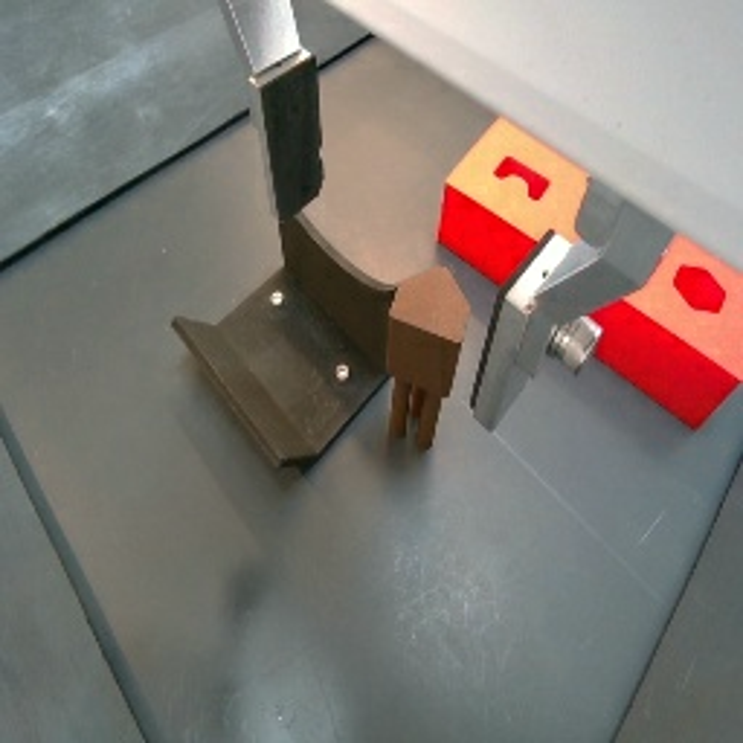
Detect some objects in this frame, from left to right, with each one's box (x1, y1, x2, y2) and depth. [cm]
black metal bracket: [174, 218, 395, 467], 34.3 cm
red block with holes: [438, 119, 743, 427], 30.0 cm

